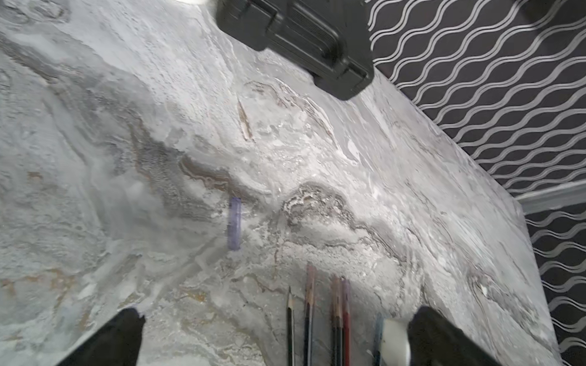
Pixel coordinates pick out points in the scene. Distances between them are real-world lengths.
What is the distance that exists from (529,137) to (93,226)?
2.785 ft

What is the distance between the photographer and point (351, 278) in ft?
1.115

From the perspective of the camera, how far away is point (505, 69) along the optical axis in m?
0.563

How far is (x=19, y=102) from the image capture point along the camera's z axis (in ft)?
0.626

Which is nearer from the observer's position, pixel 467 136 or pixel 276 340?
pixel 276 340

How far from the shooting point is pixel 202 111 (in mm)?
282

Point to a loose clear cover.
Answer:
(235, 223)

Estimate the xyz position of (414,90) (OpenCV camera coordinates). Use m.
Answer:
(0.268, -0.194, 0.632)

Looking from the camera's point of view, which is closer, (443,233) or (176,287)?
(176,287)

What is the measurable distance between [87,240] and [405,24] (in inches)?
22.85

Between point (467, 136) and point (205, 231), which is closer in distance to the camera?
point (205, 231)

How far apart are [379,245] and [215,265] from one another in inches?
9.25

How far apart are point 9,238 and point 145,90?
5.74 inches

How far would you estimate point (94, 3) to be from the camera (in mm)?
245

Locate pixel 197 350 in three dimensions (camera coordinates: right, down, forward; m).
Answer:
(-0.074, 0.119, 0.218)

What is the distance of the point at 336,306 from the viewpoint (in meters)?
0.314

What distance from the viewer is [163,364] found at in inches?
7.98

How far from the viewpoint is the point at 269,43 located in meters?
0.345
